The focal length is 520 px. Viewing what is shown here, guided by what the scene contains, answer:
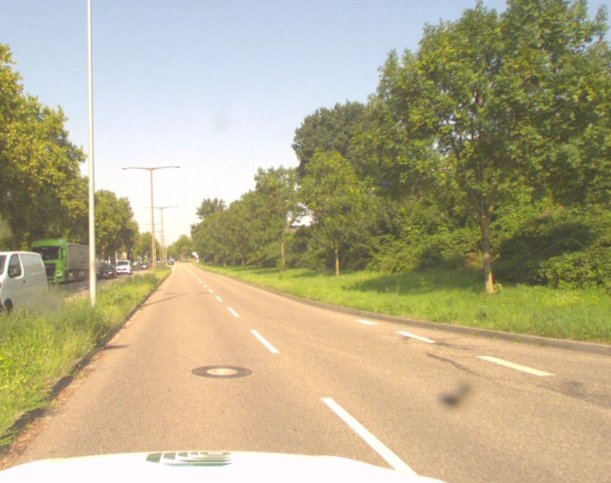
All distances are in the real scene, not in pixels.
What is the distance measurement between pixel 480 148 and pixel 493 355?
672cm

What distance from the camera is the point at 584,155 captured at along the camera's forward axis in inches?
556

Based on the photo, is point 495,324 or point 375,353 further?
point 495,324

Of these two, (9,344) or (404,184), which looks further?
(404,184)

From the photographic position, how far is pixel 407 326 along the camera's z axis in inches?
527

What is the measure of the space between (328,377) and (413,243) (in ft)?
78.8

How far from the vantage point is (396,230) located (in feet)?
109

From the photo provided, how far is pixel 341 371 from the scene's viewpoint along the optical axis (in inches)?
301

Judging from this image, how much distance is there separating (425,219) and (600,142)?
15232 millimetres

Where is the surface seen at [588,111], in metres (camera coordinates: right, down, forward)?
(6.24, -2.96, 14.09)

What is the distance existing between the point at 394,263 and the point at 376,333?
54.9 ft

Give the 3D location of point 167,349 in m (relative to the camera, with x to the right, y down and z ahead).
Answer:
(-2.58, 1.98, 9.22)

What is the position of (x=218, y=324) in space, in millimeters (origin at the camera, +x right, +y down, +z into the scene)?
(-2357, 2141, 13346)

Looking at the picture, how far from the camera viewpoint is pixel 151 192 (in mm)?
45333

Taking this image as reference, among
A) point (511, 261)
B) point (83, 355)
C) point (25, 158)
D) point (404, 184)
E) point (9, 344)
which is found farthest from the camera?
point (25, 158)

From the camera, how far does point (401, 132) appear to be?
15868 mm

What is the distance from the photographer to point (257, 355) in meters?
8.87

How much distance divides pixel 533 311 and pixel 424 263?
43.8 ft

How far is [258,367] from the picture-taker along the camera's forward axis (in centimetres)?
783

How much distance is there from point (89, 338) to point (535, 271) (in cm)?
1403

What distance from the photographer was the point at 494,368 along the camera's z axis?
27.4 feet

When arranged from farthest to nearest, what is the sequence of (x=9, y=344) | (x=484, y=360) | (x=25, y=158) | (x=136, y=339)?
(x=25, y=158)
(x=136, y=339)
(x=484, y=360)
(x=9, y=344)

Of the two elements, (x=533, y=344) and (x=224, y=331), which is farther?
(x=224, y=331)
